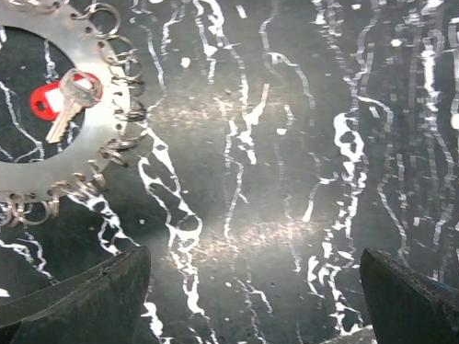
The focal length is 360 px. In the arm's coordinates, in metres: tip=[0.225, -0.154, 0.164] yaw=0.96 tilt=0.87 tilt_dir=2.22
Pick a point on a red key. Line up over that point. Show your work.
Red key: at (46, 101)
Going straight down, the gripper lands at: (194, 225)
Error right in the image ≈ -0.100 m
Error up in the image ≈ 0.086 m
Image right, in the arm's axes = (cos(yaw), sin(yaw)) = (cos(0.96), sin(0.96)) = (0.574, 0.819)
Image up, in the arm's axes = (-sin(yaw), cos(yaw)) = (-0.819, 0.574)
Move = error right × image right + error up × image up = -0.100 × (0.574, 0.819) + 0.086 × (-0.819, 0.574) = (-0.128, -0.033) m
Target = tip + move = (0.225, -0.154) + (-0.128, -0.033) = (0.097, -0.187) m
Length of the move = √((-0.128)² + (-0.033)²) = 0.132 m
Lined up before moving (within 0.02 m)? 0.132 ≥ 0.02, so no
